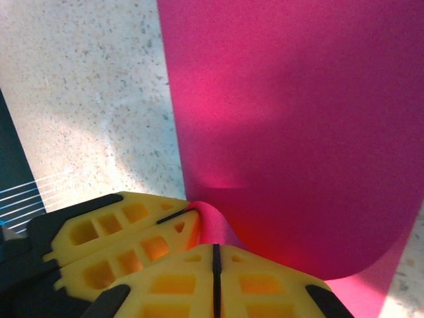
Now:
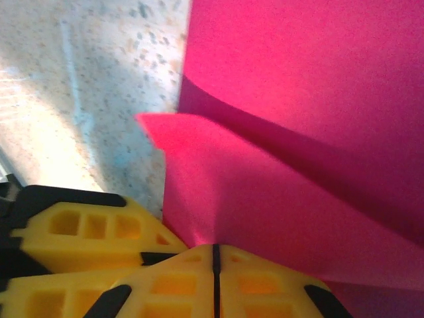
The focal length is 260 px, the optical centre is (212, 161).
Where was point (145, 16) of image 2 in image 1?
[158, 156]
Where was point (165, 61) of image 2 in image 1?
[173, 179]
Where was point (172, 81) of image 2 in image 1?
[179, 189]
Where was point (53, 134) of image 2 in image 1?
hidden
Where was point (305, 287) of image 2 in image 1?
on the gripper
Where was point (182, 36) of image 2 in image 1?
[179, 167]
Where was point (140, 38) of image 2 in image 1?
[158, 166]
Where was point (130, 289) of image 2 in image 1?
on the gripper
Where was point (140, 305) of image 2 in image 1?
on the gripper
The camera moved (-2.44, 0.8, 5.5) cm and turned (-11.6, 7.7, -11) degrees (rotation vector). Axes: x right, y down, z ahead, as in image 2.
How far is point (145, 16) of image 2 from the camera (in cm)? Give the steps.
Match in image 1: (158, 156)
Lens distortion: small
Corrected for the turn = (158, 156) rotated by (11.6, -7.7, 11) degrees = (126, 87)
Shift in y = 87 - 16 = 71 px
Pixels from centre = 87 - 161 = -74 px
Depth = (focal length · move down - pixels from centre · move ahead) / shift = (260 · 0.8 - (-74) · 5.5) / 71 = (208 - (-407)) / 71 = 615 / 71 = 8.7 cm
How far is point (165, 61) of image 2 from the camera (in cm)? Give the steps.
Match in image 1: (173, 179)
Lens distortion: small
Corrected for the turn = (173, 179) rotated by (11.6, -7.7, 11) degrees = (138, 115)
Shift in y = 115 - 61 = 54 px
Pixels from centre = 115 - 161 = -46 px
Depth = (focal length · move down - pixels from centre · move ahead) / shift = (260 · 0.8 - (-46) · 5.5) / 54 = (208 - (-253)) / 54 = 461 / 54 = 8.5 cm
